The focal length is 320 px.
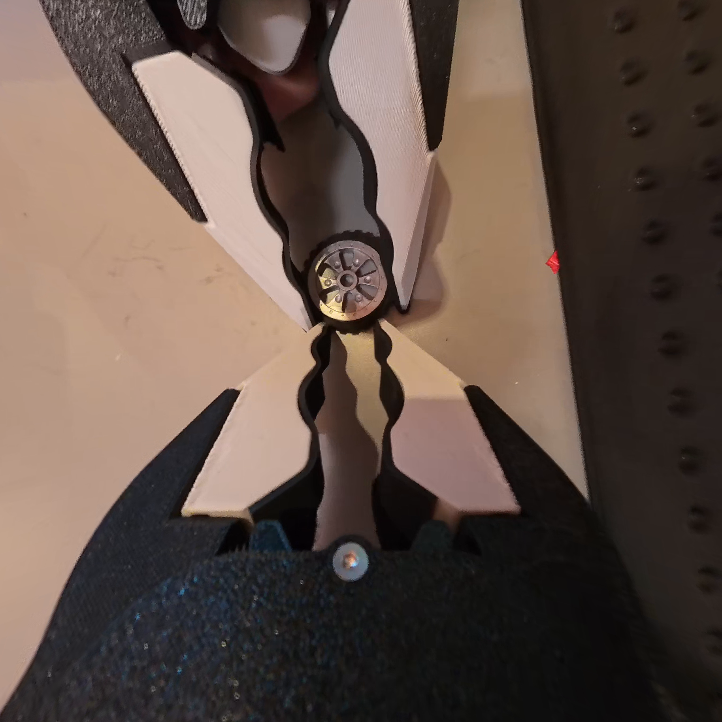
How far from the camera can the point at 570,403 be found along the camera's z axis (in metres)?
0.144

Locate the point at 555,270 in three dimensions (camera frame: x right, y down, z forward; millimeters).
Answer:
(89, -41, 145)

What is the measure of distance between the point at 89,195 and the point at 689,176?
279mm

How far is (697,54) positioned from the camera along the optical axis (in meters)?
0.123

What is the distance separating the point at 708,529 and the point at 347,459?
0.138m

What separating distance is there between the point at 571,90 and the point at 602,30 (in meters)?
0.023

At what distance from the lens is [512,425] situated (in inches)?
3.22

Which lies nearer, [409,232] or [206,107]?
[206,107]

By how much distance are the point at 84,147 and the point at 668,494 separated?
321mm

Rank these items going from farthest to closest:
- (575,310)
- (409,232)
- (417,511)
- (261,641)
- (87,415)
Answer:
(87,415)
(575,310)
(409,232)
(417,511)
(261,641)

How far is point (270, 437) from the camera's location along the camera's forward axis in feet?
0.256

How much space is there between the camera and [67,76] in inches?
6.91

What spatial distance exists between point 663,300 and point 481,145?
103 millimetres

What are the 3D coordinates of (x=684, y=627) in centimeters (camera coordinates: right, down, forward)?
(11.8, 9.8, 11.9)

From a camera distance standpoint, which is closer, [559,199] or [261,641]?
[261,641]

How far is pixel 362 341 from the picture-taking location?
0.154 meters

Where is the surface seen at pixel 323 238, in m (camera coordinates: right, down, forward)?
(-0.019, -0.061, 0.157)

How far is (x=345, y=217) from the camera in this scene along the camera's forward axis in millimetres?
157

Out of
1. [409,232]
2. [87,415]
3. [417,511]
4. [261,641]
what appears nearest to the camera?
[261,641]

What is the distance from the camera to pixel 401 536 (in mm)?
149

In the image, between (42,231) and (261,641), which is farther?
(42,231)

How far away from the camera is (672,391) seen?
0.399ft

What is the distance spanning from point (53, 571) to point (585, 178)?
1.038 feet
